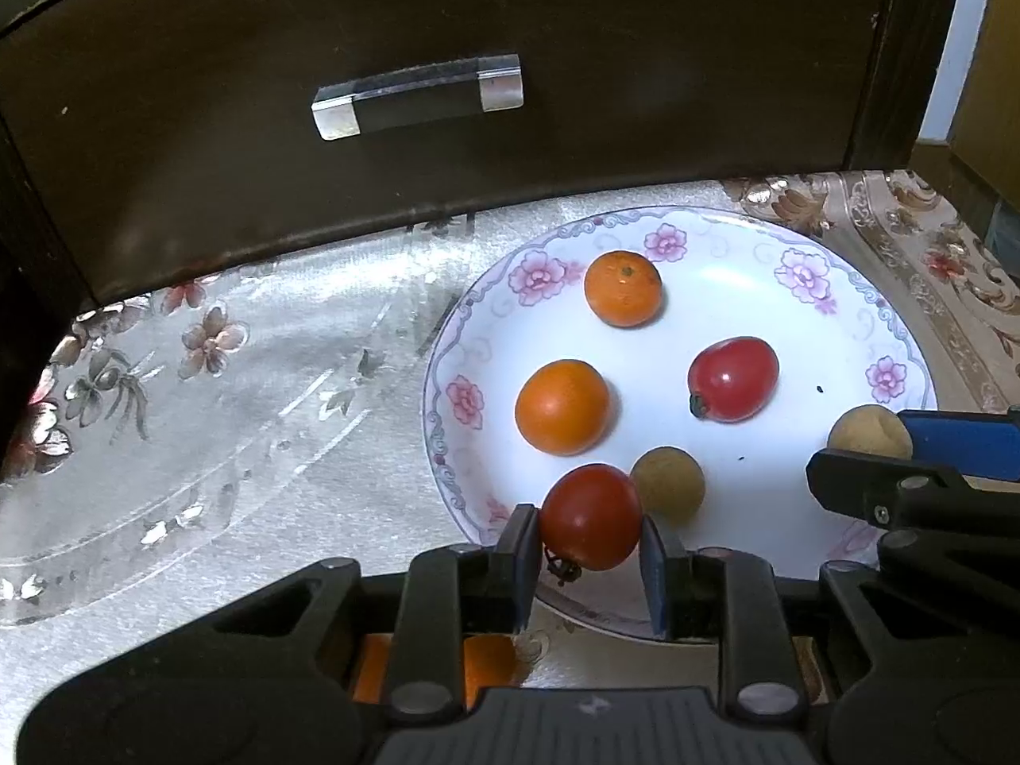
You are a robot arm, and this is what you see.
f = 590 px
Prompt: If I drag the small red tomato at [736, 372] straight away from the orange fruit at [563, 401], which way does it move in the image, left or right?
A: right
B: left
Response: A

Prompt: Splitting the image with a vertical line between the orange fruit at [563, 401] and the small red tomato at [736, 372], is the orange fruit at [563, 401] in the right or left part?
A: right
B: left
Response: B

